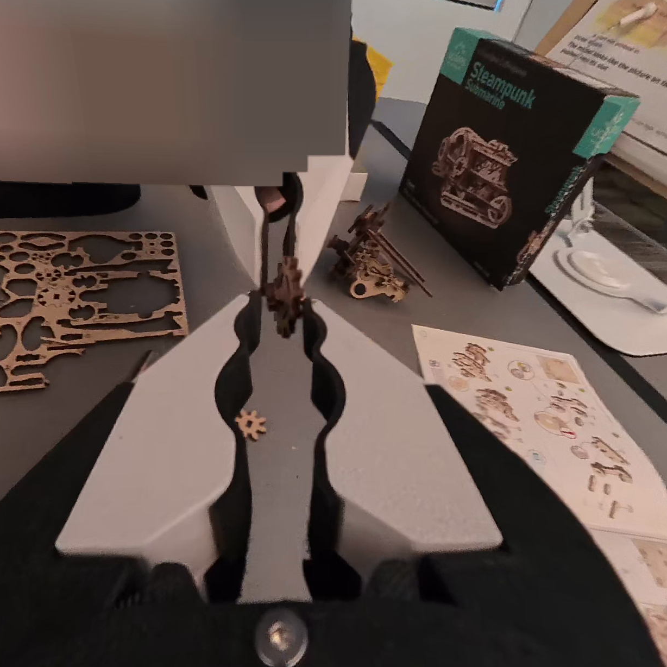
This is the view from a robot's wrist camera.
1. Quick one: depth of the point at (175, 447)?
77 mm.
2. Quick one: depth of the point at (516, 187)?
402 mm.
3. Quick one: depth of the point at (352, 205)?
497 mm.
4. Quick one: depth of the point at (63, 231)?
333 mm.
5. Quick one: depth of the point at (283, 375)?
293 mm.
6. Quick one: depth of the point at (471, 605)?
59 mm.
